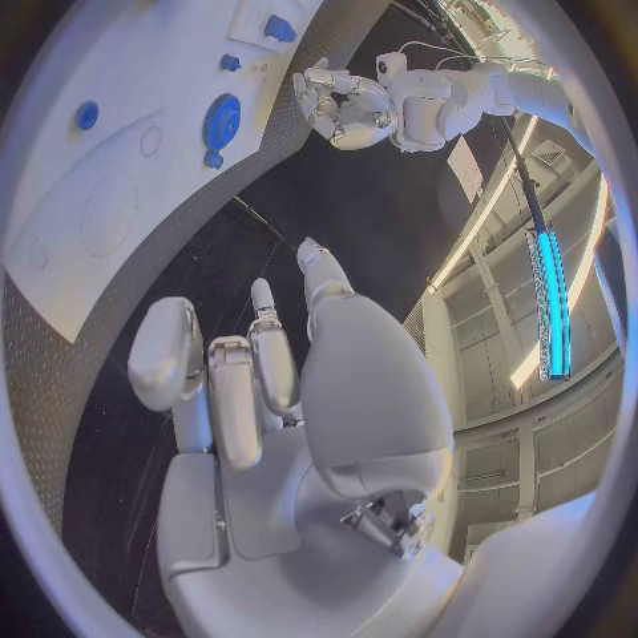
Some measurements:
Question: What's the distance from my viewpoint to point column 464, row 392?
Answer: Depth: 206 centimeters.

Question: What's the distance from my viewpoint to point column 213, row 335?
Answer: Depth: 66 centimeters.

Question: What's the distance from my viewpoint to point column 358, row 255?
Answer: Depth: 100 centimeters.

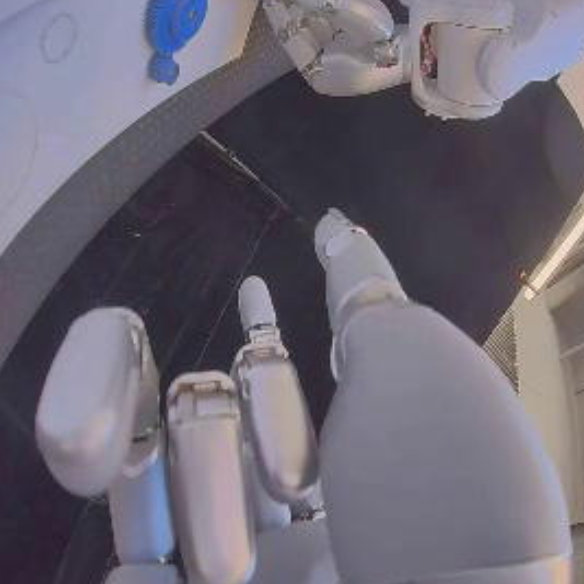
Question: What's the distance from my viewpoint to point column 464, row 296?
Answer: Depth: 101 centimeters.

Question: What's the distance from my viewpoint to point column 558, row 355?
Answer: Depth: 211 centimeters.

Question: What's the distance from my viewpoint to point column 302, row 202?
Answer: Depth: 101 centimeters.

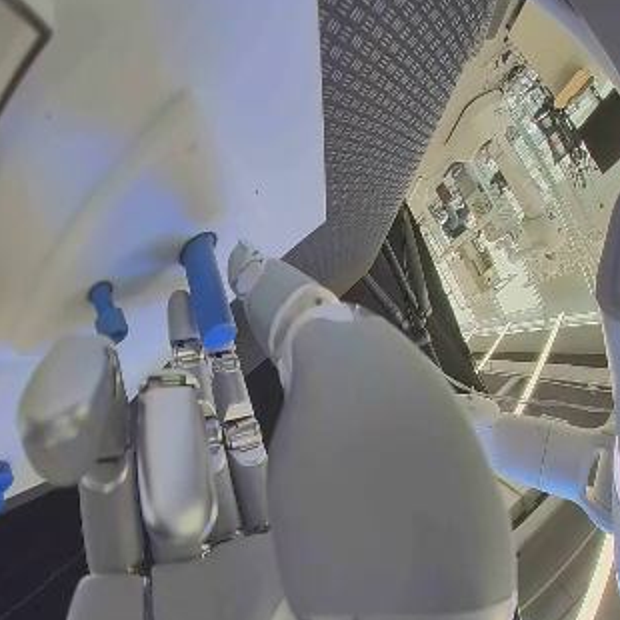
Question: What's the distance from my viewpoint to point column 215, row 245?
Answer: Depth: 14 centimeters.

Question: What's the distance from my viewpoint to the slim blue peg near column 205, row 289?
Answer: Depth: 11 centimeters.

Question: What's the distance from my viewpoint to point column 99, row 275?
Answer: Depth: 9 centimeters.

